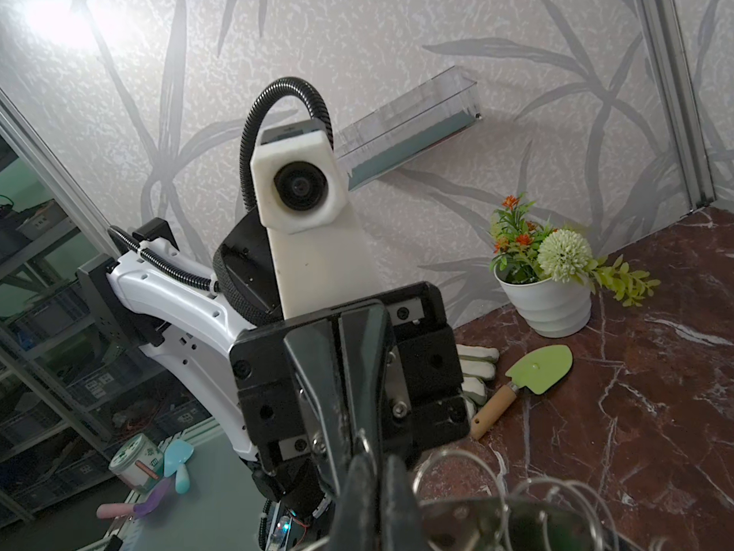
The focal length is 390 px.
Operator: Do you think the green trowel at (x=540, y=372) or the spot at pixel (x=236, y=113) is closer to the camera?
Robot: green trowel at (x=540, y=372)
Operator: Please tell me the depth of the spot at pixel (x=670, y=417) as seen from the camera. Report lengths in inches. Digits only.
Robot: 17.2
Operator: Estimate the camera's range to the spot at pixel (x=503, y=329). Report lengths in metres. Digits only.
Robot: 0.690
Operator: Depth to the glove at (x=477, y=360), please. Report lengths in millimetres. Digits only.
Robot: 640
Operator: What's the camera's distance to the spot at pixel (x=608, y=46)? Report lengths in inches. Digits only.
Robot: 24.3
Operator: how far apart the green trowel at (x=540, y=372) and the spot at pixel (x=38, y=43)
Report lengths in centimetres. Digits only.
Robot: 95.3
